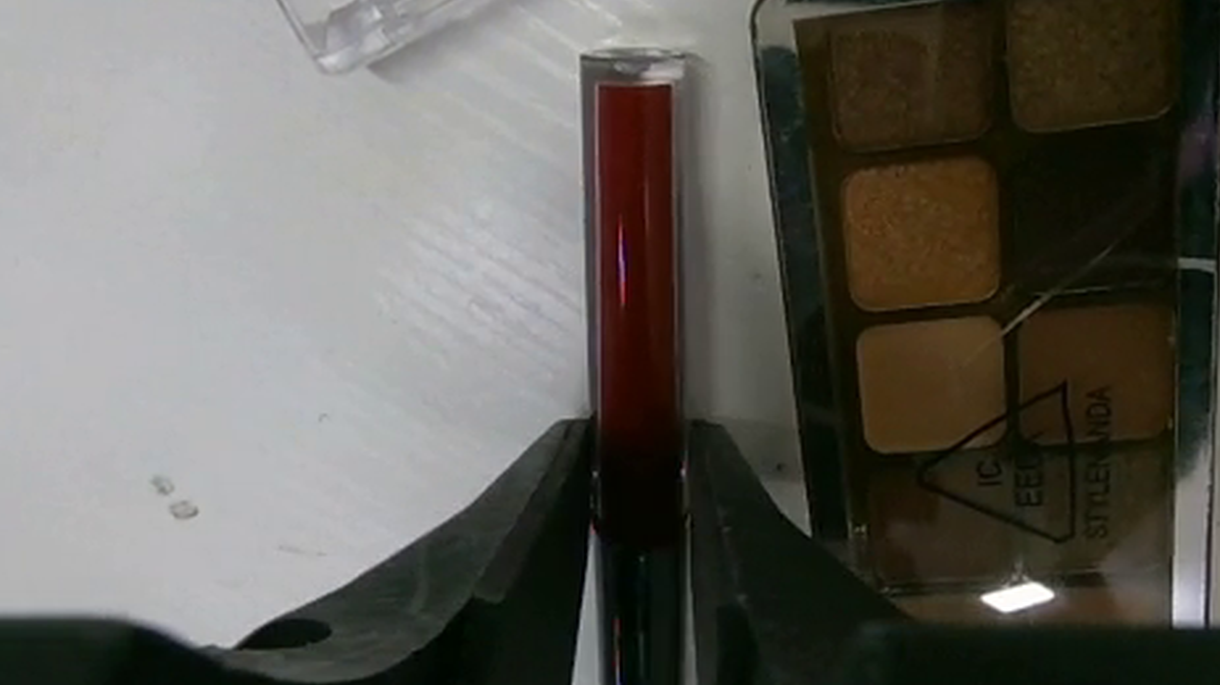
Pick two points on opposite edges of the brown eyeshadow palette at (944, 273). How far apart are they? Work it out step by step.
Real size ≈ 5.2 cm
Edges: (783, 273), (1216, 273)
Size in pixels = 1216 - 783 = 433 px
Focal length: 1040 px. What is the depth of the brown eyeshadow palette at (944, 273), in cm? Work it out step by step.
Distance = focal length × real size / size in pixels = 1040 × 5.2 / 433 = 12.5 cm
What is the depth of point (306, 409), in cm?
15.6
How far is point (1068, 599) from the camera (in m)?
0.144
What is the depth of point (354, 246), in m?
0.145
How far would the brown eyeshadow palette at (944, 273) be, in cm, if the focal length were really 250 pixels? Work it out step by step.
Distance = focal length × real size / size in pixels = 250 × 5.2 / 433 = 3.0 cm
